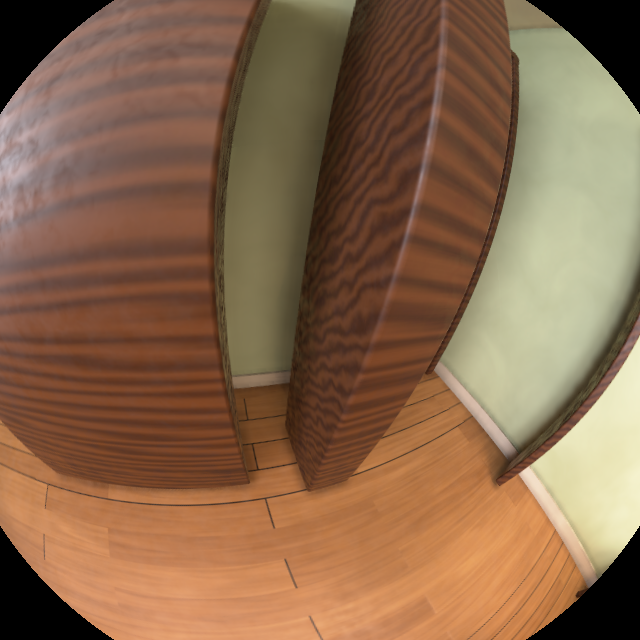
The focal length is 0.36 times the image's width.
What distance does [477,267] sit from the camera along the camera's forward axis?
3.377 feet

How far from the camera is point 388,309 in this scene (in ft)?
0.962

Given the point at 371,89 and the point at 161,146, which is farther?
the point at 371,89

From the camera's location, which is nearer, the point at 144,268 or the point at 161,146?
the point at 161,146

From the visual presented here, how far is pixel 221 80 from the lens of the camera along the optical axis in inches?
5.35

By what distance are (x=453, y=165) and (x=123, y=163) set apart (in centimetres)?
38.9

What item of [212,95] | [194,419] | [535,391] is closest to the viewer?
[212,95]

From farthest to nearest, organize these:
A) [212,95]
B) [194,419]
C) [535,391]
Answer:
1. [535,391]
2. [194,419]
3. [212,95]

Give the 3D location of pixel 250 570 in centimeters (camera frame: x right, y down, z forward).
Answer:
(-23.5, 84.7, 41.1)

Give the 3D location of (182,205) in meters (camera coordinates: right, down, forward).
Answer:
(-0.159, -0.132, 0.209)

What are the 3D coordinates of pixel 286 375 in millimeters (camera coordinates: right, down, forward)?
(-179, 296, 1189)

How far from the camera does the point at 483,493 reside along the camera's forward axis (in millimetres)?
701

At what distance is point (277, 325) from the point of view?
3.317 ft

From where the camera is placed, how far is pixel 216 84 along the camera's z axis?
13.7cm

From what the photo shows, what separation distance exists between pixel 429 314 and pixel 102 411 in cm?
67.5

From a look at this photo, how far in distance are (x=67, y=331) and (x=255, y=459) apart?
84.3 centimetres

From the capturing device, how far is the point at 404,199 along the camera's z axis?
0.765 feet

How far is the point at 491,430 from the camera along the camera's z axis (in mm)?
1008

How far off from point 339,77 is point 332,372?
67.9 centimetres

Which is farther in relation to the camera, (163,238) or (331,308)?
(331,308)

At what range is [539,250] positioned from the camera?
0.743 meters

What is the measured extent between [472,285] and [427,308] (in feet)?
3.424

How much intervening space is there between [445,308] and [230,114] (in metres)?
0.452
